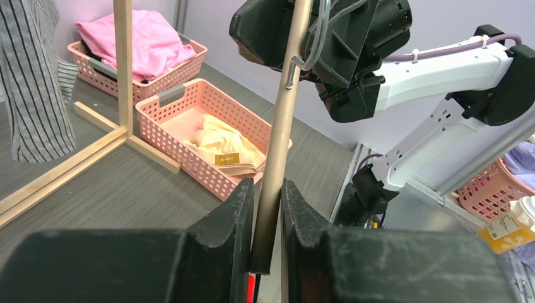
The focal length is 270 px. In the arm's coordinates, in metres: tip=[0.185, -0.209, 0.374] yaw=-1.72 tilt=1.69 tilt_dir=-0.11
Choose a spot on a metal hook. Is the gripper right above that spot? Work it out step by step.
Metal hook: at (305, 66)
Spot straight below the gripper: (262, 185)
Error right in the image ≈ 0.005 m
Error up in the image ≈ 0.041 m
Image right, in the arm's axes = (cos(yaw), sin(yaw)) = (cos(-1.72), sin(-1.72)) = (-0.149, -0.989)
Image up, in the arm's axes = (-sin(yaw), cos(yaw)) = (0.989, -0.149)
Move = error right * image right + error up * image up = 0.005 * (-0.149, -0.989) + 0.041 * (0.989, -0.149) = (0.040, -0.011) m
New position = tip + move = (0.185, -0.209) + (0.040, -0.011) = (0.225, -0.220) m
Length of the move = sqrt(0.040^2 + (-0.011)^2) = 0.041 m
Lined up (within 0.02 m)? 0.041 >= 0.02, so no
